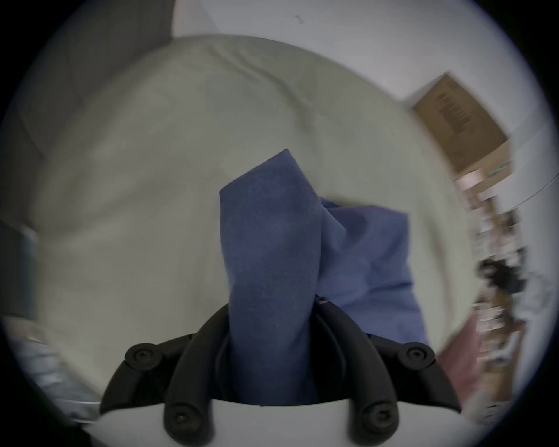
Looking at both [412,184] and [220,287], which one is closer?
[220,287]

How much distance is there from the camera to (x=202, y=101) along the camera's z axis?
0.184 metres

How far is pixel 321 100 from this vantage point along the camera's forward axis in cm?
27.8

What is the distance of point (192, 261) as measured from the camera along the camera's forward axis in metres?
0.125

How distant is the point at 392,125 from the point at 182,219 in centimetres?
59.4

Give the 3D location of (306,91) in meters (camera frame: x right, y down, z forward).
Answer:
(0.056, -0.283, 0.276)

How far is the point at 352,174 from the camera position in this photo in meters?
0.216

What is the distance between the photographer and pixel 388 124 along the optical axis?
36.9cm

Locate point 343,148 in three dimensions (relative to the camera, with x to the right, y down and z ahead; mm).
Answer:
(101, -119, 232)

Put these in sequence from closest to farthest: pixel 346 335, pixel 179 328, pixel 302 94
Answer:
pixel 346 335, pixel 179 328, pixel 302 94

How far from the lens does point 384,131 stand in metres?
0.330

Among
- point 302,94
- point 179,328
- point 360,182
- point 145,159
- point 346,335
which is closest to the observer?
point 346,335

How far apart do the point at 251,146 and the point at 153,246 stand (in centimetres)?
14.9

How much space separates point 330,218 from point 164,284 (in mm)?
171

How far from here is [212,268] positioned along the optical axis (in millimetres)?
128

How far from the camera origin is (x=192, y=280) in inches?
4.73

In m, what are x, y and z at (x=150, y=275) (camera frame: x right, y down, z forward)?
(-0.111, 0.044, 0.110)

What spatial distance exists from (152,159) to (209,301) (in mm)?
160

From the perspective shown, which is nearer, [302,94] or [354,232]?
[354,232]

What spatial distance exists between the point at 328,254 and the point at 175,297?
145 millimetres

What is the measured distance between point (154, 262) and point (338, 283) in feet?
0.575

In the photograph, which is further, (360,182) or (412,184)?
(412,184)

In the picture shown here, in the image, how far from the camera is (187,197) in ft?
0.458
